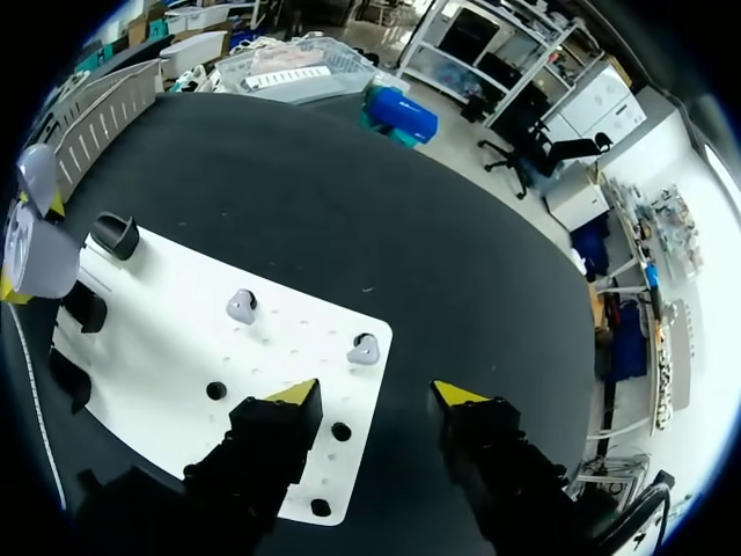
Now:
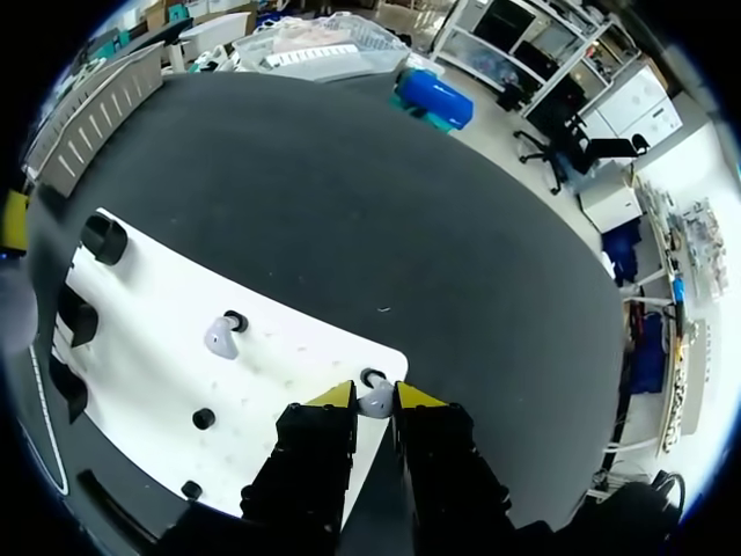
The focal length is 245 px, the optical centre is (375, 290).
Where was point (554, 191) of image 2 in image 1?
[519, 196]
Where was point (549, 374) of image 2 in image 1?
[520, 345]
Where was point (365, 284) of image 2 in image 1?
[351, 270]
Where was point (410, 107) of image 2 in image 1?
[377, 124]
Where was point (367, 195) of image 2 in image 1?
[348, 200]
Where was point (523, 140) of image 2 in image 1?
[488, 149]
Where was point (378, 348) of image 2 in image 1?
[367, 319]
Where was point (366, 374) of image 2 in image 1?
[359, 337]
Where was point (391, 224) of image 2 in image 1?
[370, 222]
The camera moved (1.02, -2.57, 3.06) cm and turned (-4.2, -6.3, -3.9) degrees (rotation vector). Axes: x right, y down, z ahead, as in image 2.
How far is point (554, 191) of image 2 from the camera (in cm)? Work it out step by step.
Same point in image 1: (519, 196)
Lens distortion: too large to triangulate
Depth ≈ 151.4 cm
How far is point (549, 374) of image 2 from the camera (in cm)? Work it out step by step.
Same point in image 1: (520, 345)
Lens distortion: too large to triangulate
Depth ≈ 17.7 cm
